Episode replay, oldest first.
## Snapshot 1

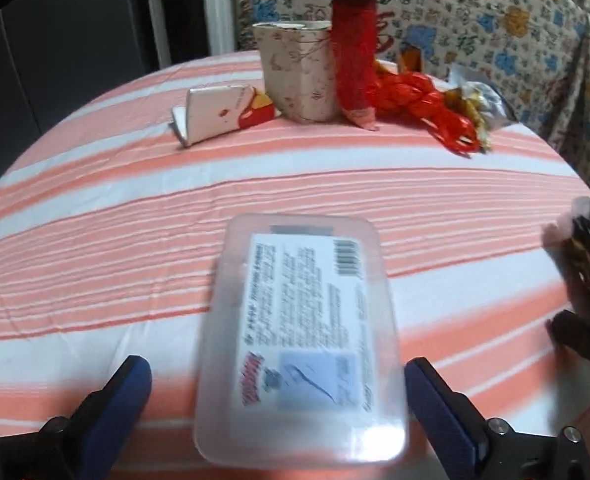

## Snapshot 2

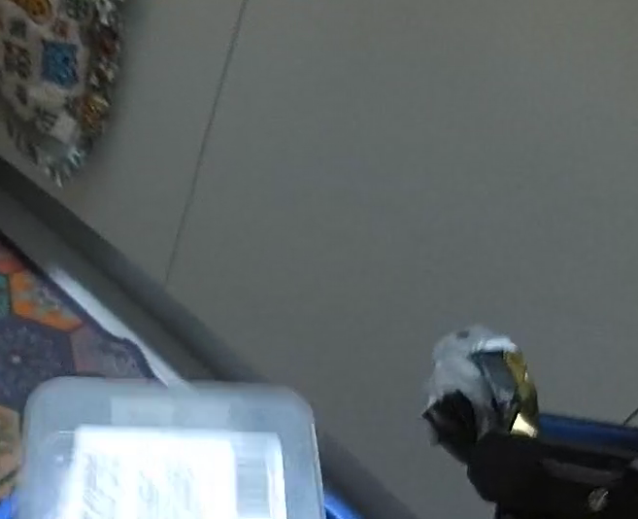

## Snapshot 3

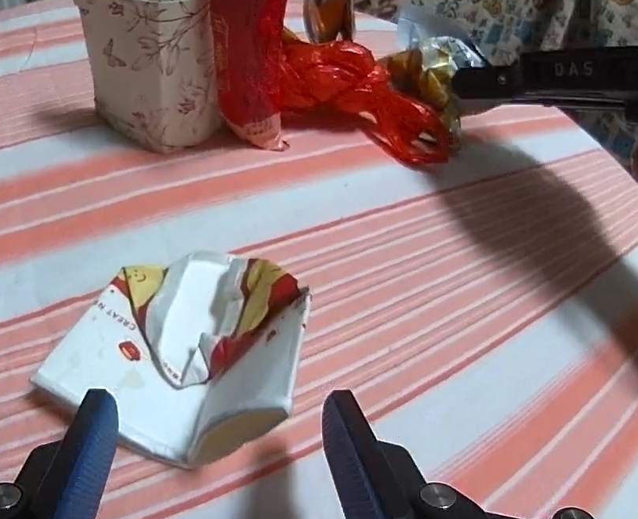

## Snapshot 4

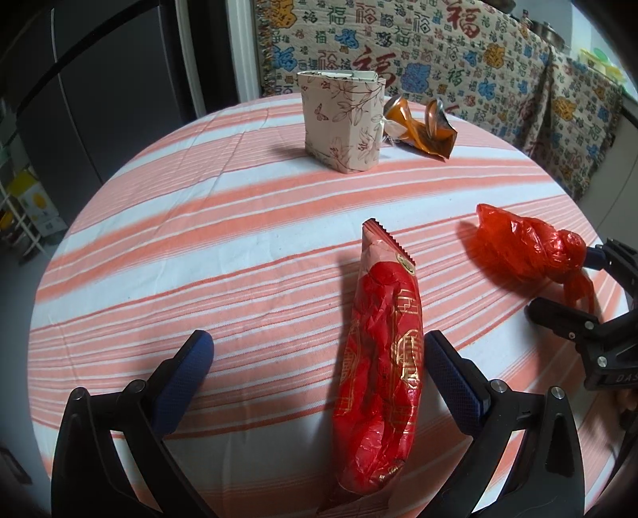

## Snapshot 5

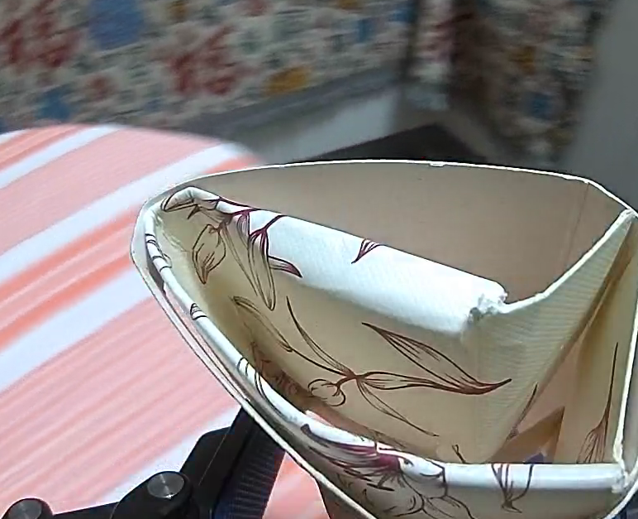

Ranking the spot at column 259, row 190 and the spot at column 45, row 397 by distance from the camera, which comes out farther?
spot at column 45, row 397

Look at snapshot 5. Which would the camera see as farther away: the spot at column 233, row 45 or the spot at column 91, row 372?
spot at column 233, row 45

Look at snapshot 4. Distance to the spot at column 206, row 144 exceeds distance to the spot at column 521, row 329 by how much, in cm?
12.0

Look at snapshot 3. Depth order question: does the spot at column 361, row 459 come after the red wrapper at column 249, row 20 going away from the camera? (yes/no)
No

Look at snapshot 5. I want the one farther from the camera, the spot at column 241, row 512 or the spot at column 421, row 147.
spot at column 421, row 147

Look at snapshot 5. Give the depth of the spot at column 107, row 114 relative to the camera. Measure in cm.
72.1

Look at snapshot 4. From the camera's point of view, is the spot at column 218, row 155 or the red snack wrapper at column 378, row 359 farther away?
spot at column 218, row 155

